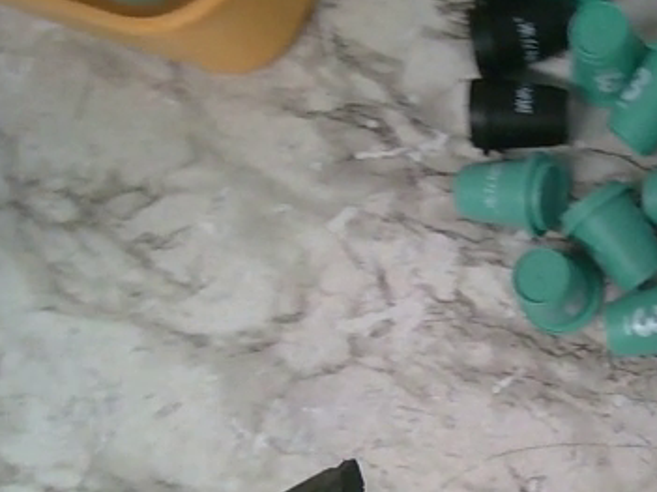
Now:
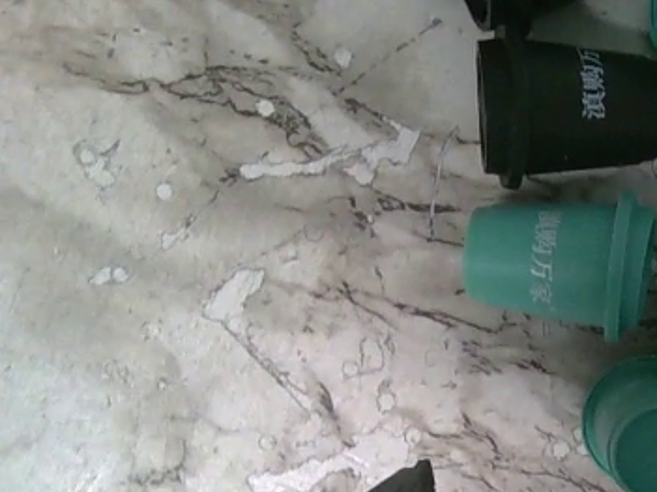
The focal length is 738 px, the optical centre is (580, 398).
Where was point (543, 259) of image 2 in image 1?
[491, 182]
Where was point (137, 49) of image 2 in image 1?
[314, 97]
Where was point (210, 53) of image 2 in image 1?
[349, 97]
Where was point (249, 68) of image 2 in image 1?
[366, 104]
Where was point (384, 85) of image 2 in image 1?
[433, 111]
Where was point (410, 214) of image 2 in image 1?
[439, 177]
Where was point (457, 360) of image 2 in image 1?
[455, 258]
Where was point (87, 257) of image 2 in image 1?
[274, 198]
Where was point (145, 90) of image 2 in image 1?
[315, 116]
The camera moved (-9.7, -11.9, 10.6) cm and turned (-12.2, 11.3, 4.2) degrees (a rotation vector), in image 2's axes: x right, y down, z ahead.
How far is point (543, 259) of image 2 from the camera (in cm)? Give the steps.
Same point in image 1: (491, 182)
Lens distortion: small
Without the rotation = (491, 182) rotated by (12.2, -11.3, -4.2) degrees = (297, -5)
Parallax in y = -5 − 259 = -264 px
Pixels from centre = -5 − 398 = -403 px
Depth = (focal length × move down − pixels from centre × move ahead) ÷ parallax = (738 × (-11.9) − (-403) × 10.6) ÷ (-264) = (-8782.2 − (-4271.8)) ÷ (-264) = -4510.4 ÷ (-264) = 17.1 cm
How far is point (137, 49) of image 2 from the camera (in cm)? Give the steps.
Same point in image 1: (314, 97)
Lens distortion: too large to triangulate
Estimated depth ≈ 18.5 cm
